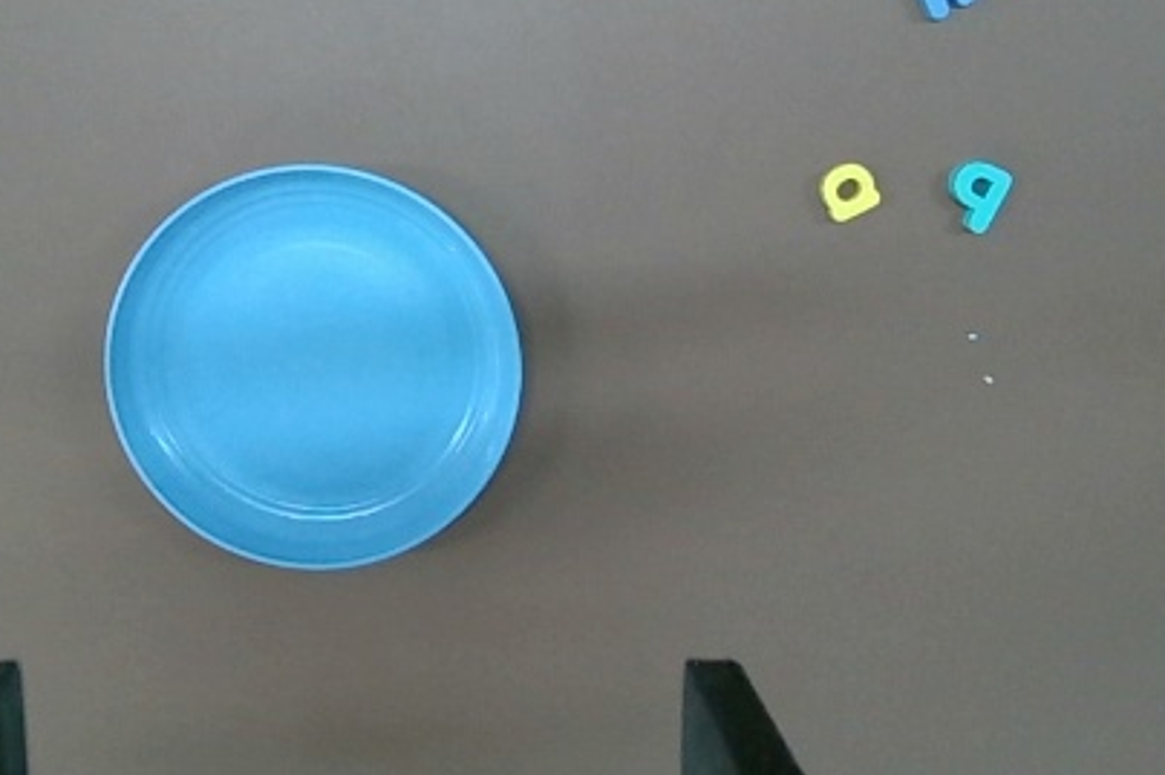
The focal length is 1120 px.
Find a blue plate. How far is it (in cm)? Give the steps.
Pixel: (312, 344)
Endpoints: (108, 368), (520, 368)
Apparent span = 520 − 108 = 412 px
Real span ≈ 19.5 cm
Depth = focal length × real span / apparent span = 1120 × 19.5 / 412 = 53.0 cm
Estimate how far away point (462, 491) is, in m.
0.536
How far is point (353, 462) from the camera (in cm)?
55.2
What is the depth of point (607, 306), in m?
0.544
